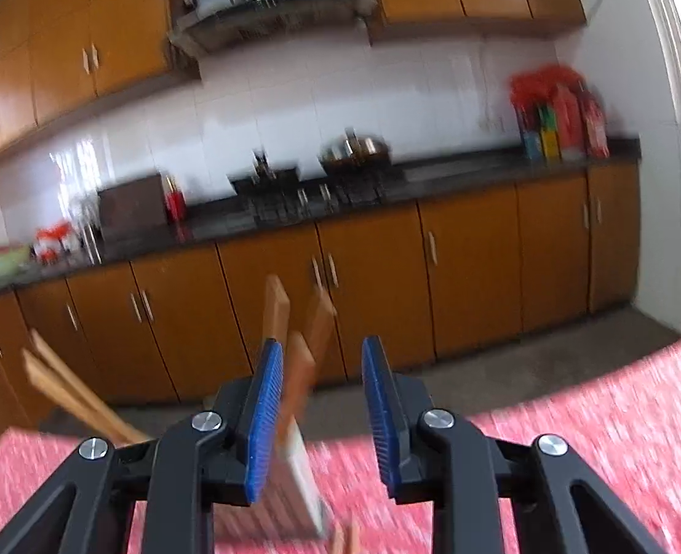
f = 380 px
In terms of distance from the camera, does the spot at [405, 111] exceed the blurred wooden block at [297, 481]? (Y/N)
Y
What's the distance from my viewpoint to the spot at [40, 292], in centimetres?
Close to 138.7 centimetres.
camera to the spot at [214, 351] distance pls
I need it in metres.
That's 1.511 metres.
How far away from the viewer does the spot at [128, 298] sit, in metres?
Approximately 1.415 metres.
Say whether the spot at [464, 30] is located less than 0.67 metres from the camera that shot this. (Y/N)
N
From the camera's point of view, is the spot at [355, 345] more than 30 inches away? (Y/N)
Y
